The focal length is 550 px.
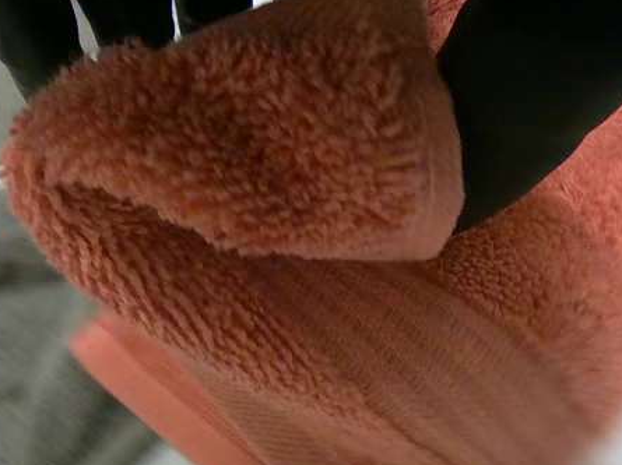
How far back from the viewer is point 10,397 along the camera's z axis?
22.7 centimetres

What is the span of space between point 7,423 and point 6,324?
4.3 cm

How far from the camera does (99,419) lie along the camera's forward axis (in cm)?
22.0

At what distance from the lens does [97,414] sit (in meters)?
0.220

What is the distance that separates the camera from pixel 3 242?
0.826 feet

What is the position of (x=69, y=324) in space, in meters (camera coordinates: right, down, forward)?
(-0.105, 0.040, 0.233)

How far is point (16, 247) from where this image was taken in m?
0.252

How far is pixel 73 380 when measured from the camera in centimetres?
21.9

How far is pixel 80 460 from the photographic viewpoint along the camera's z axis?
0.216 m

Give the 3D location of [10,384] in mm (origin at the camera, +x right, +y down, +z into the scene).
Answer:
(-129, 65, 226)

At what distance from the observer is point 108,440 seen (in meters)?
0.220

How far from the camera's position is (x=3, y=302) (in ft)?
0.789

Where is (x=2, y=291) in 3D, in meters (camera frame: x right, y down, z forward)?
(-0.141, 0.027, 0.244)
